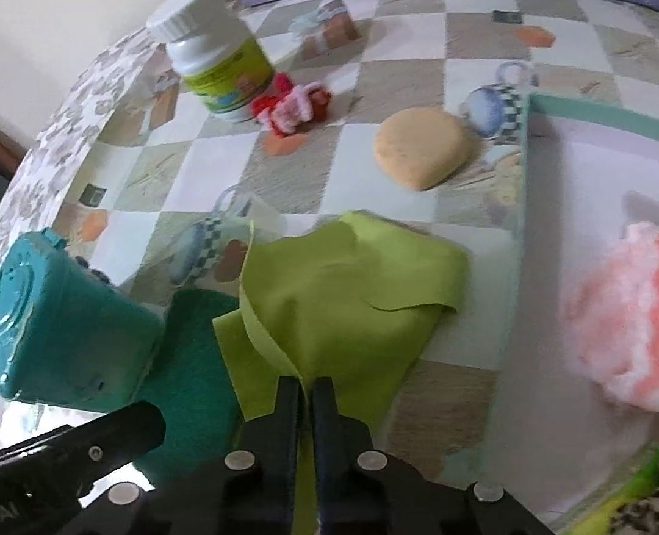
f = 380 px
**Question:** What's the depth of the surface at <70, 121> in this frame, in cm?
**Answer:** approx. 41.1 cm

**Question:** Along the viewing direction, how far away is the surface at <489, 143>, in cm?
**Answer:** approx. 18.5 cm

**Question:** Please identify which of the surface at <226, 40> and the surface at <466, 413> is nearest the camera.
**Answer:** the surface at <466, 413>

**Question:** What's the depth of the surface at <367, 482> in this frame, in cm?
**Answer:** approx. 7.2 cm

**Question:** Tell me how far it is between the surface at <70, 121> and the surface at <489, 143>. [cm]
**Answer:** approx. 52.6 cm

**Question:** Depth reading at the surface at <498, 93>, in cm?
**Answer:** approx. 19.6 cm

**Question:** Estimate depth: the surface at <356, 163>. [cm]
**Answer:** approx. 20.7 cm

